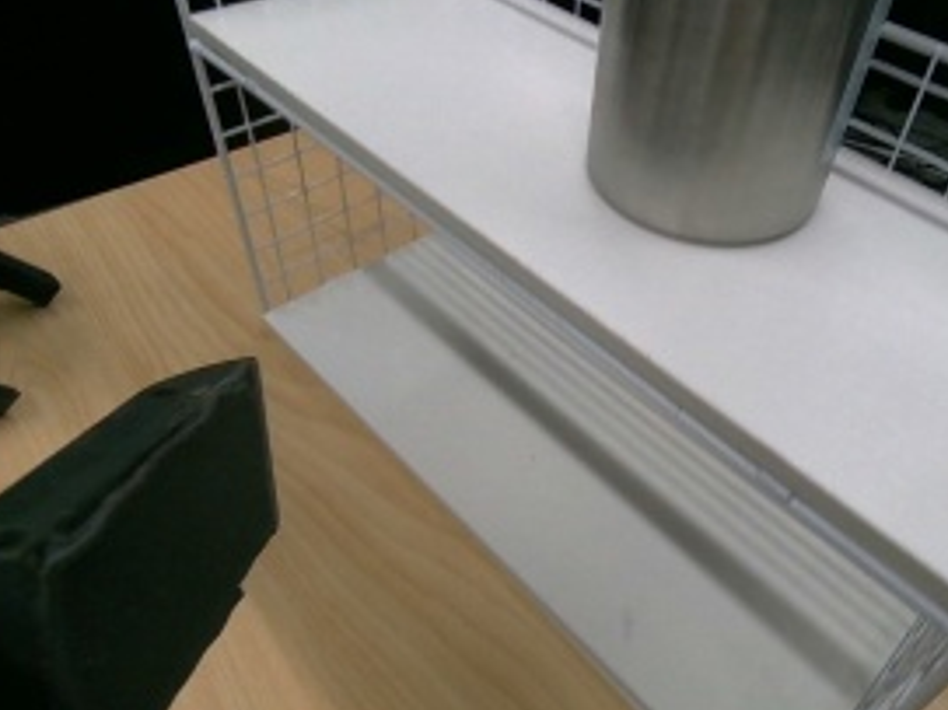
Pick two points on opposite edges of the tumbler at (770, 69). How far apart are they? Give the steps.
Actual size ~ 8.1 cm
Edge pixels: (601, 51), (862, 79)
Size in pixels = sqrt((862 - 601)**2 + (79 - 51)**2) = 262 px
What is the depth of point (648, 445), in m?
0.432
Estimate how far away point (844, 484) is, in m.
0.194
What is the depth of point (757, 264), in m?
0.255
